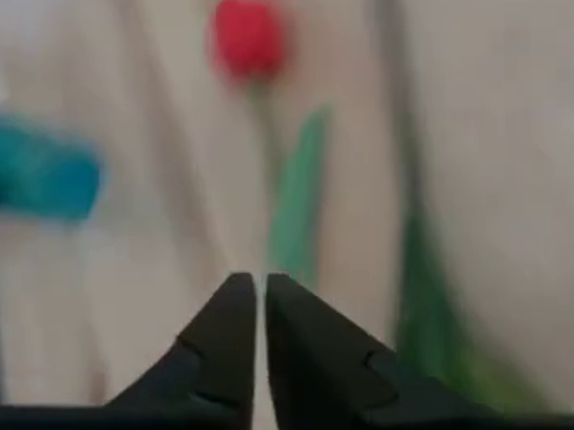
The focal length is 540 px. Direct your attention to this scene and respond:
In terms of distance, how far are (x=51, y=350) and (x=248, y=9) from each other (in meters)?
0.224

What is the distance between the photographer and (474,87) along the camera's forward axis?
223 millimetres

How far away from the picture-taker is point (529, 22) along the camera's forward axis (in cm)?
21.8

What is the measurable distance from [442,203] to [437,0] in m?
0.087

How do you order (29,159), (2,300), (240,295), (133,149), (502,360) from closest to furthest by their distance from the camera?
(240,295)
(502,360)
(29,159)
(133,149)
(2,300)

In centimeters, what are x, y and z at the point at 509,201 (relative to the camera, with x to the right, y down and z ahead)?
(8.0, -0.5, 21.1)

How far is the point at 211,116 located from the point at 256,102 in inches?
1.07

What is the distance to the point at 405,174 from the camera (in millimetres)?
230

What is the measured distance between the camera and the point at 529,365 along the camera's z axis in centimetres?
20.0

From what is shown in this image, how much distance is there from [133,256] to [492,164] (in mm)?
183

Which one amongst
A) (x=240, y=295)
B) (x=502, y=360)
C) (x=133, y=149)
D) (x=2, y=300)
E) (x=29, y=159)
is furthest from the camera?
(x=2, y=300)

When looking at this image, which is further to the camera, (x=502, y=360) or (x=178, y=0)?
(x=178, y=0)

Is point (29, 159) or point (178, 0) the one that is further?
point (178, 0)

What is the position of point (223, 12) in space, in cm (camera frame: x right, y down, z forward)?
(-3.1, -9.7, 25.4)

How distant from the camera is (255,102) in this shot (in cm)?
27.0

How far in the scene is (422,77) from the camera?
0.233 metres

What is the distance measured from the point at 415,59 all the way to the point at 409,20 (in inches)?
0.72

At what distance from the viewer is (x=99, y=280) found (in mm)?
300

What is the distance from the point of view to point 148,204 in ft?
0.955

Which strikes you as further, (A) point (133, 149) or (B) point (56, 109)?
(B) point (56, 109)

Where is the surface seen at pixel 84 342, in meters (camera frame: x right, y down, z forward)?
(-0.116, 0.073, 0.298)

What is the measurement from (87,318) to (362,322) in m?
0.162

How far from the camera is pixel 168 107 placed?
296mm
